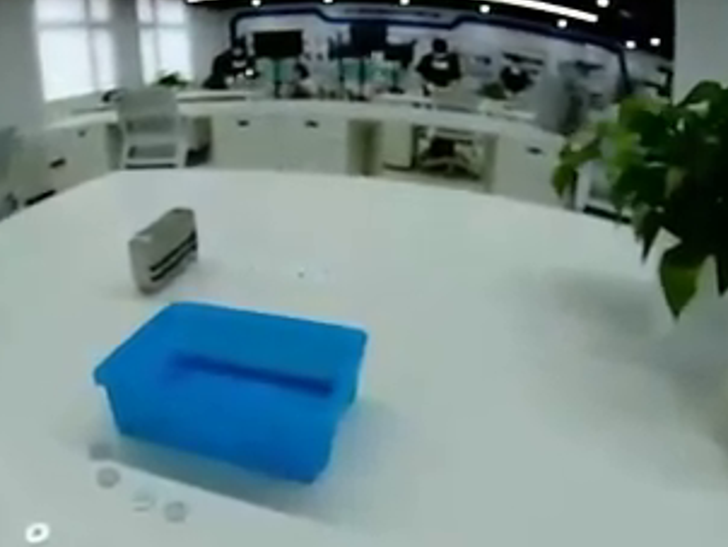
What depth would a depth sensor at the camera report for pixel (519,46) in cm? about 512 centimetres
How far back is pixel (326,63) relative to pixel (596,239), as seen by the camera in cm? about 463 centimetres
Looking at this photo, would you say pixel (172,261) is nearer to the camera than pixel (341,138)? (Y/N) Y
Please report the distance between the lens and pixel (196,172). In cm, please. about 112 centimetres
